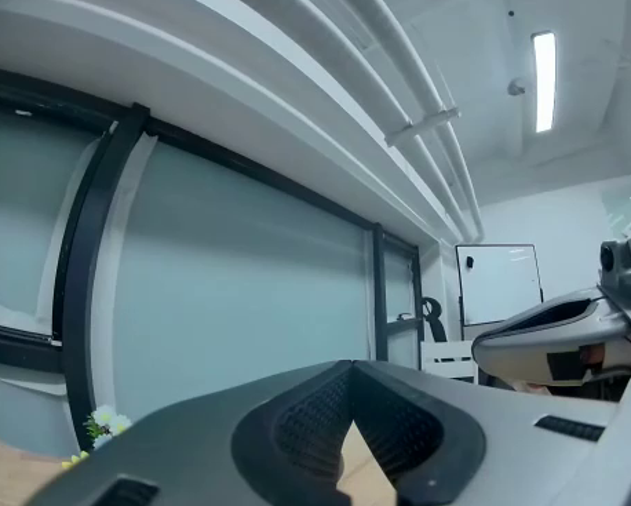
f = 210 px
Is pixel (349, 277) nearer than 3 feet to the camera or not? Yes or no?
no
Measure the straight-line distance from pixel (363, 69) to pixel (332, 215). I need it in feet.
3.0 feet or so.
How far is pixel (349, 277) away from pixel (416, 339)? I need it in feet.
Somewhere around 4.4 feet.
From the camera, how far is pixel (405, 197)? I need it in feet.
5.1 feet, roughly.
